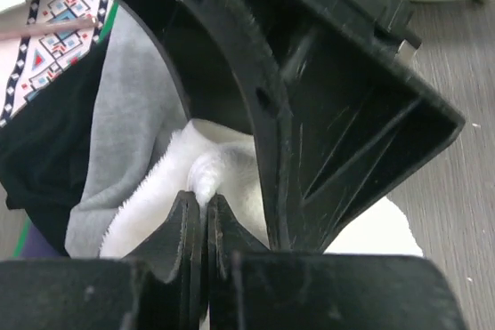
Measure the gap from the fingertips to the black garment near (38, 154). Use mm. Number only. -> 137
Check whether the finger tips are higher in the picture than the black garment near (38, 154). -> no
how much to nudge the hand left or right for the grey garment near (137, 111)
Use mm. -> 44 to the left
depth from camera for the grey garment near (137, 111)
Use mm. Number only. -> 229
